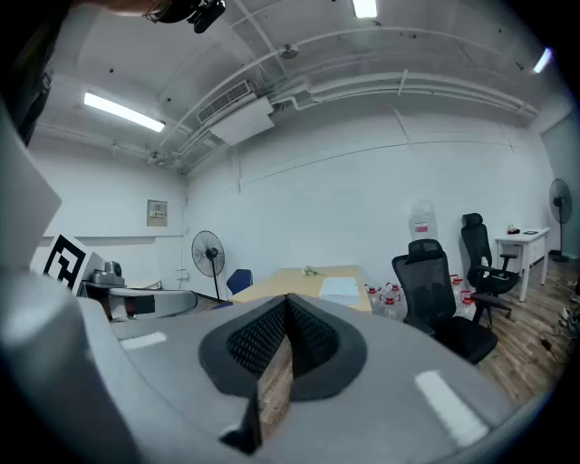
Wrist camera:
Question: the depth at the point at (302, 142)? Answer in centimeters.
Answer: About 210.8 cm from the camera.

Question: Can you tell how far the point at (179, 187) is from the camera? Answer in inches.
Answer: I'd say 134.6 in.

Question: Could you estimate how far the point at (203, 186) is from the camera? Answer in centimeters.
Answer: I'd say 313.9 cm.

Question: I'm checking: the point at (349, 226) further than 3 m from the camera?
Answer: no

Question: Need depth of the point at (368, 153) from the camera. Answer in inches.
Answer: 66.1 in or so.

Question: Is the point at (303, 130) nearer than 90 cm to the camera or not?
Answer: no

